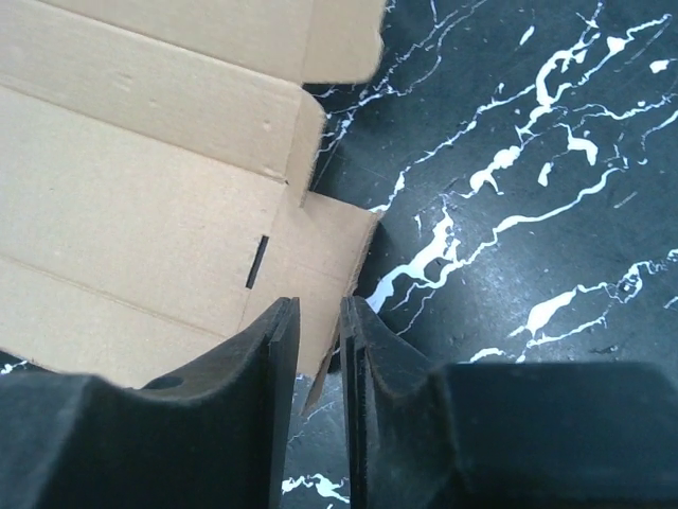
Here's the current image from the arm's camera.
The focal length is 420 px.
- How much left-right adjustment before the fingers are lined up with the box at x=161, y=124 in metres?
= 0.086 to the left
- Along the direction of approach, how far does the box lie ahead of the tips in metres? Digits only.
= 0.116
